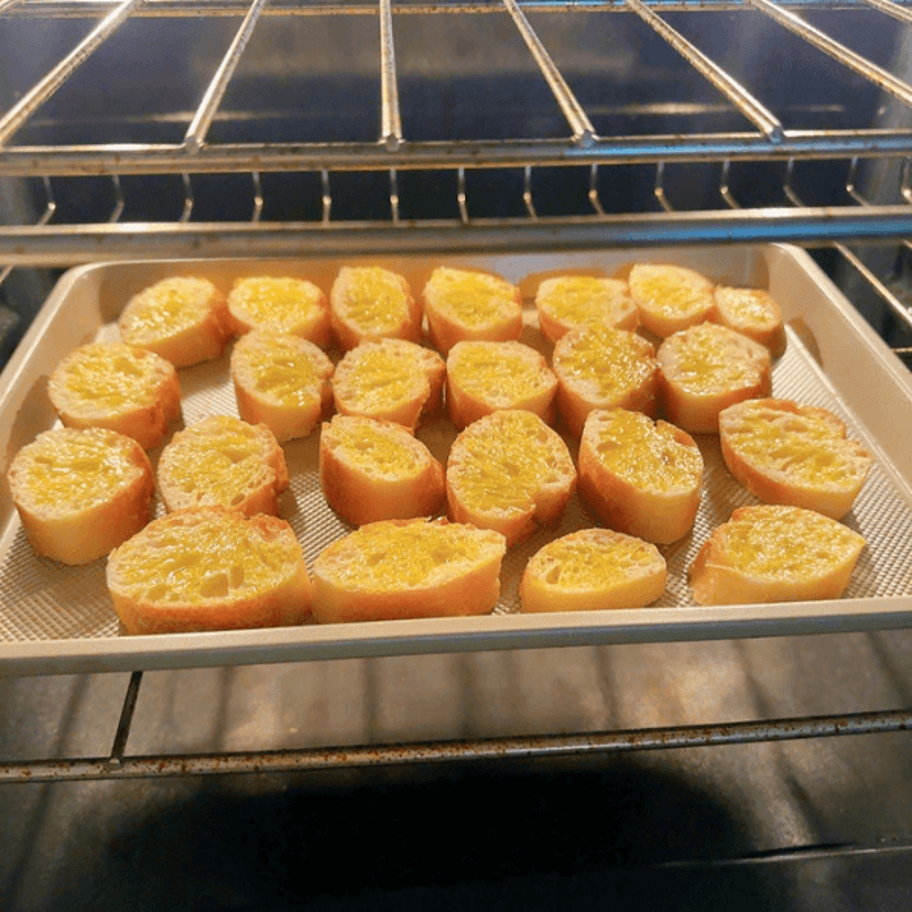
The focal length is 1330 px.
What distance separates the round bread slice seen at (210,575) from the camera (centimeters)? 58.5 centimeters
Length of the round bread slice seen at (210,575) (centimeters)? 8.8 centimeters
